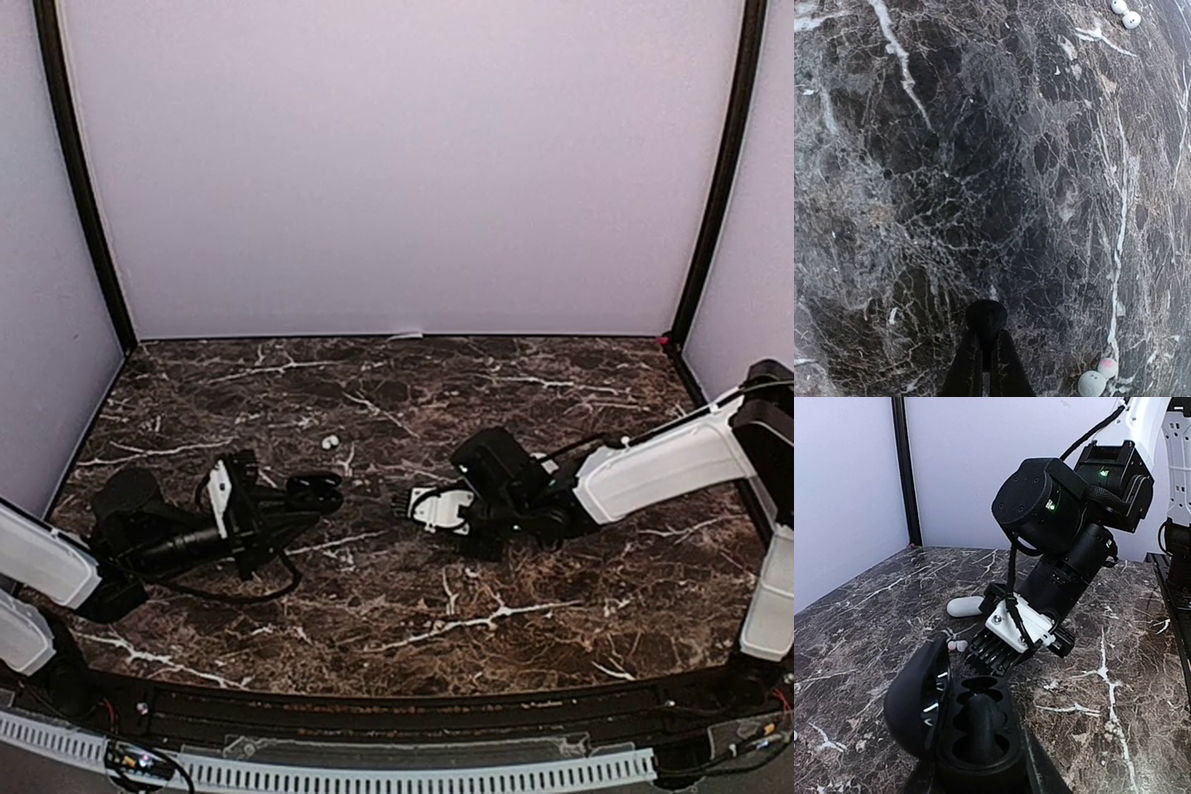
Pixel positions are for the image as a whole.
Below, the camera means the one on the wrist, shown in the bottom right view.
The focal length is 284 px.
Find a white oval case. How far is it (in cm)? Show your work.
Location: (966, 607)
Edges: (964, 597), (966, 617)
Size in pixels = sqrt((966 - 964)^2 + (617 - 597)^2) = 20 px
True size ≈ 3.3 cm
Depth = focal length * true size / size in pixels = 284 * 3.3 / 20 = 46.9 cm
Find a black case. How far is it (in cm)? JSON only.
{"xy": [972, 728], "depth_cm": 7.0}
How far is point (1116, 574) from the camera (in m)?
0.561
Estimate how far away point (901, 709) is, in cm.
6.6
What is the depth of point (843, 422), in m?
0.584
